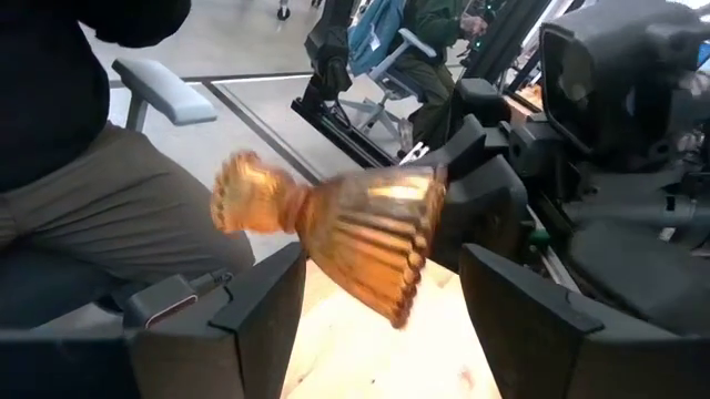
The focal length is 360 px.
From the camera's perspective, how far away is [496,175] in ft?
0.513

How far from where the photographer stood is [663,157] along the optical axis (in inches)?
5.18

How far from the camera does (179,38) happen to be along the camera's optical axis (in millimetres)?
2574

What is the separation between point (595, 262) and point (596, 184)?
1.51 inches

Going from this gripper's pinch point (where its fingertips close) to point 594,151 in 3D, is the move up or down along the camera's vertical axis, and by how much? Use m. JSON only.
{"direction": "up", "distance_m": 0.038}

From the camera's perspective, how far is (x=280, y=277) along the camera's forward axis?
0.079 metres

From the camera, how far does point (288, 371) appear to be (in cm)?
32.9

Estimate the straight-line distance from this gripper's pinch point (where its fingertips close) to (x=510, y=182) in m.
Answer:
0.073

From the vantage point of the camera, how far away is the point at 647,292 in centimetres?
10.4

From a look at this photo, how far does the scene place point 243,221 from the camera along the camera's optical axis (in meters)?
0.163

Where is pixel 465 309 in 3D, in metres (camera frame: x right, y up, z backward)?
(0.153, -0.154, -0.490)

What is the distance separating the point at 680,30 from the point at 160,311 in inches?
12.81

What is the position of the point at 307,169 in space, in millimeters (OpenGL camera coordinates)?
(-257, 159, -2025)

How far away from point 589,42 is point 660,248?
0.076m

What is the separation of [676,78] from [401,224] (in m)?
0.103

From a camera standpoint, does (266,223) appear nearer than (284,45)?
Yes

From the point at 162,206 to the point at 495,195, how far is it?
0.611m

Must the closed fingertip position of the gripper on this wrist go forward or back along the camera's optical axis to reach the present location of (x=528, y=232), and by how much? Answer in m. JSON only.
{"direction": "forward", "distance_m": 0.039}

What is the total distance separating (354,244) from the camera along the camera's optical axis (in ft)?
0.466

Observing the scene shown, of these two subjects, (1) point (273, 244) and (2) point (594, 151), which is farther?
(1) point (273, 244)

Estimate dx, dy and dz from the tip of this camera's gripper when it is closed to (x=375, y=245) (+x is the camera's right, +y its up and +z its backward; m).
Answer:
(-0.002, 0.000, -0.027)

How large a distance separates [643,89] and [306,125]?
2341 millimetres

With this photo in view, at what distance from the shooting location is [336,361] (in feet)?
1.167

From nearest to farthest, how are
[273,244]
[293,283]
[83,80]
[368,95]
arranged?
[293,283] < [83,80] < [273,244] < [368,95]

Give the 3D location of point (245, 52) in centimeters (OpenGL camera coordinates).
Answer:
(-86.5, 116.0, -286.9)

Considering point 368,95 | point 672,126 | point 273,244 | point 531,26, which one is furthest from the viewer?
point 368,95

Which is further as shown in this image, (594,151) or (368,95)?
(368,95)
